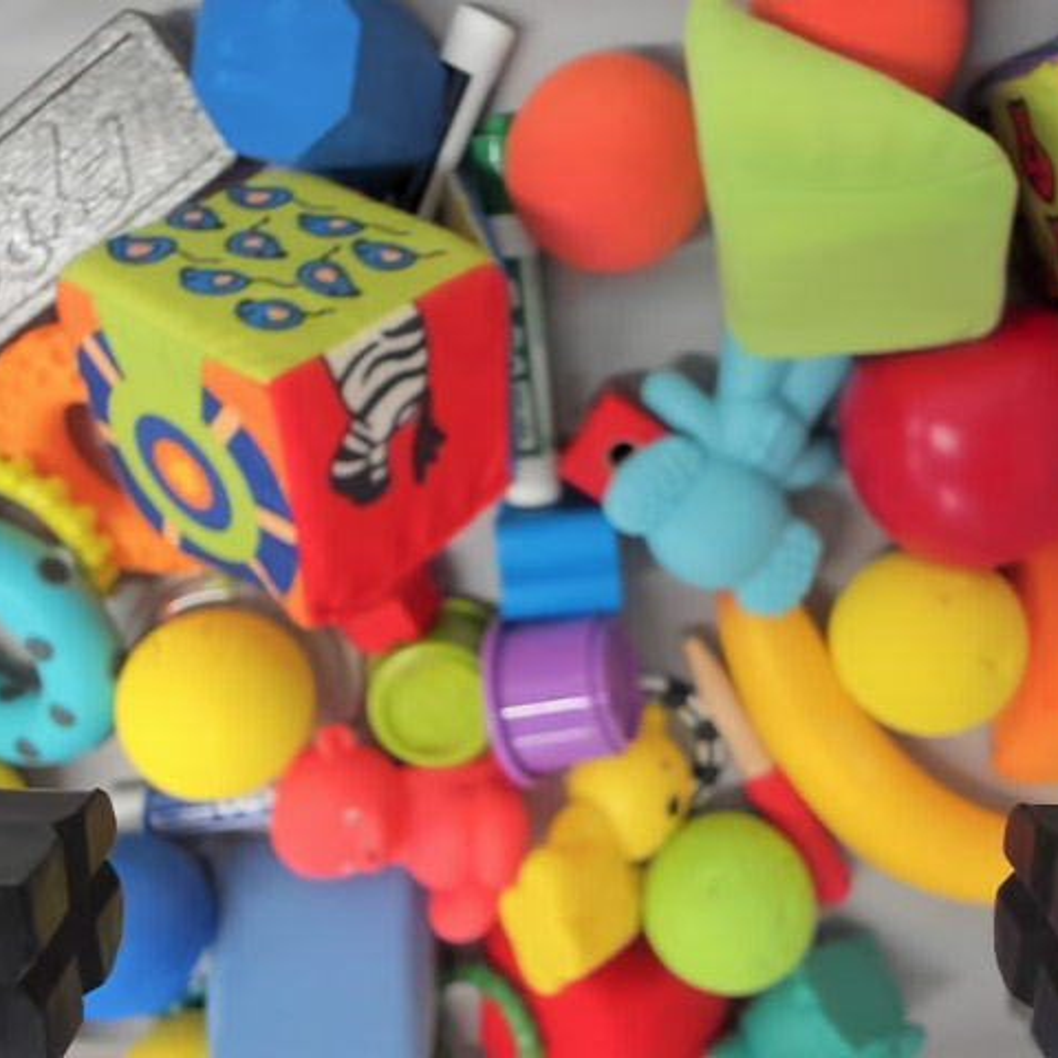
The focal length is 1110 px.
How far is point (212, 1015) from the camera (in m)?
0.391
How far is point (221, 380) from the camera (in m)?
0.243
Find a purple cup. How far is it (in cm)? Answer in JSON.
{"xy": [565, 699], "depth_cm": 35.6}
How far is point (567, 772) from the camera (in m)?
0.419
